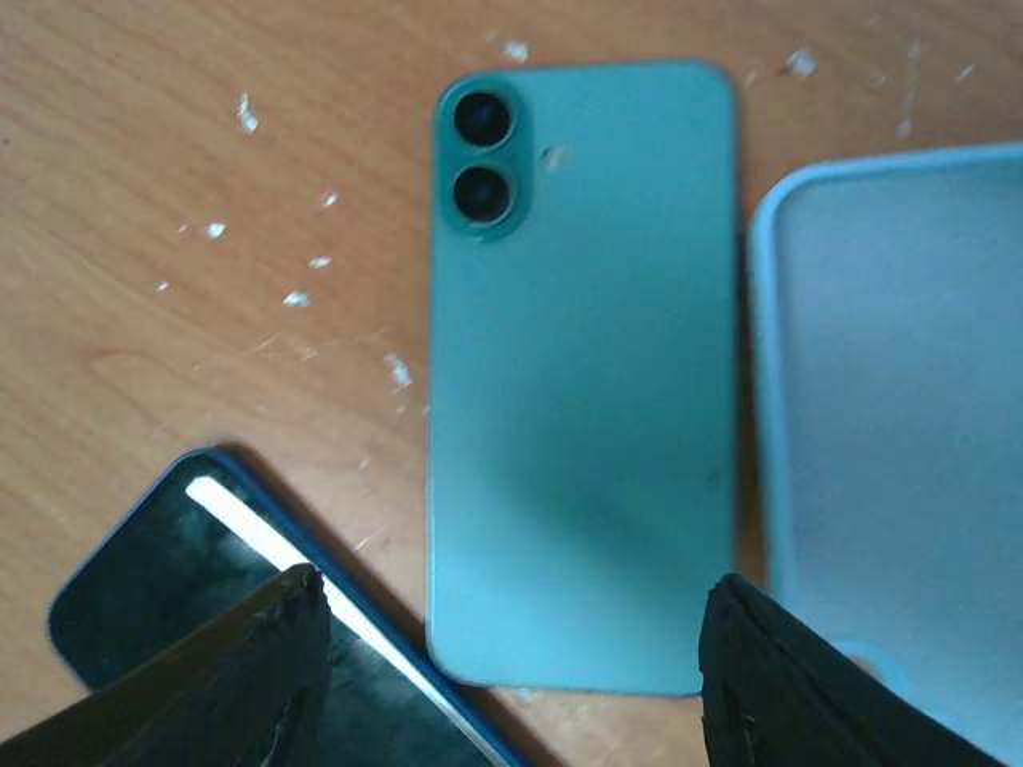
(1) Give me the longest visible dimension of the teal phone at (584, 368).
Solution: 14.7 cm
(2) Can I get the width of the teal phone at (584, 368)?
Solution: 7.2 cm
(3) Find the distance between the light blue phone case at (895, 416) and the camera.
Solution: 14.1 cm
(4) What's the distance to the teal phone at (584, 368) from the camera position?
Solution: 14.9 cm
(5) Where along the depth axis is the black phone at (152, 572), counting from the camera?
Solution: 16.0 cm
